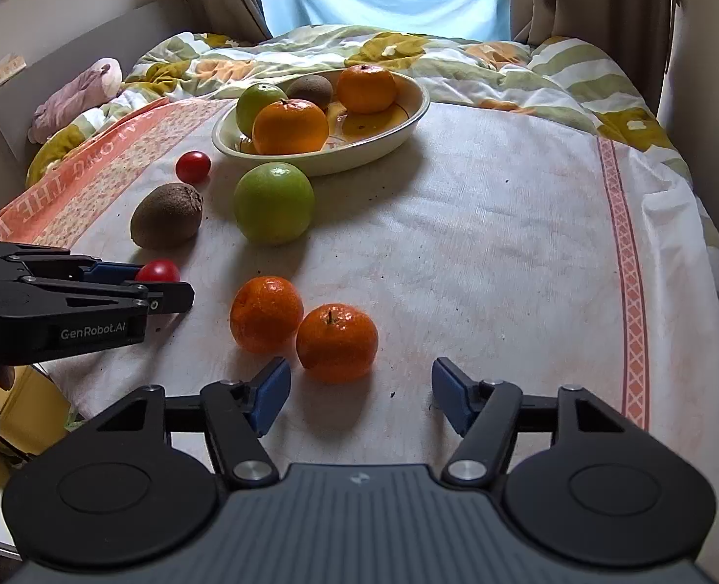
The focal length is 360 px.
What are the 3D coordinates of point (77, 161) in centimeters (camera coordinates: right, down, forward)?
(-38.9, -17.5, 36.6)

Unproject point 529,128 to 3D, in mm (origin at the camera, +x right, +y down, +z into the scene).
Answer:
(167, -158, 304)

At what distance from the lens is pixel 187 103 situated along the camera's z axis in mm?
464

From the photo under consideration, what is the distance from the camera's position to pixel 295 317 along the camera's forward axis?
0.174 meters

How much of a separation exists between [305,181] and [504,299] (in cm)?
13.6

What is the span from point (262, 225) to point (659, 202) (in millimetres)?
297

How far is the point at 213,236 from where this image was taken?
25.2 centimetres

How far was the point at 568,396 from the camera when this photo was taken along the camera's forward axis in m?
0.081

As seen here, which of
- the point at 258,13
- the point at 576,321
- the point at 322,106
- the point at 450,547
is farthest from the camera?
the point at 258,13

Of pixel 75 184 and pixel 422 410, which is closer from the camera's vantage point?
pixel 422 410

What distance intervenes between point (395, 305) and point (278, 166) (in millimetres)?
112

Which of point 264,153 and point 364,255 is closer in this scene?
point 364,255

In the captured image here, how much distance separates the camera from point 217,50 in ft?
3.897

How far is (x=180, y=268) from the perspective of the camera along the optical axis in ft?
0.775

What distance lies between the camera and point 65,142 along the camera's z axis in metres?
0.799

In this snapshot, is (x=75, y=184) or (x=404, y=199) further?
(x=75, y=184)

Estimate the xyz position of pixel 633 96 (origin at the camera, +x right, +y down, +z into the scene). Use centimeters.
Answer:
(72.2, -50.2, 64.6)

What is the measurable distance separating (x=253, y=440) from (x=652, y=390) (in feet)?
0.626

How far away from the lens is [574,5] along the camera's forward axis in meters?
0.718

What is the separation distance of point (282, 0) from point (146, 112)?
139.0cm

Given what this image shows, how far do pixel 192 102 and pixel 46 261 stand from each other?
418 millimetres

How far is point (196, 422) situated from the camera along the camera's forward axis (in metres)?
0.083

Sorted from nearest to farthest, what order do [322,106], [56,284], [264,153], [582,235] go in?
[56,284] < [582,235] < [264,153] < [322,106]
